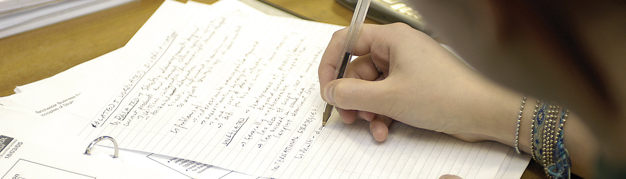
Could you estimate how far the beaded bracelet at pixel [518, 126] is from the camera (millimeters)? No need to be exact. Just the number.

419

